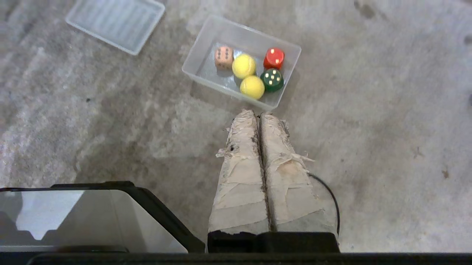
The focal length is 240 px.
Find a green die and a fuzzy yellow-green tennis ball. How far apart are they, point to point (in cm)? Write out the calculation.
Green die: at (271, 76), depth ≈ 60.5 cm
Fuzzy yellow-green tennis ball: at (251, 87), depth ≈ 60.0 cm
Gap across the image ≈ 5.9 cm
Depth gap = 60.5 - 60.0 = 0.5 cm
Distance = √(gap across the image² + depth gap²) = √(5.9² + 0.5²) = 5.9 cm
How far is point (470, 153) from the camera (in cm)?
60.9
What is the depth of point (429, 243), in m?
0.58
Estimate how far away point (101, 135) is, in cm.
66.6
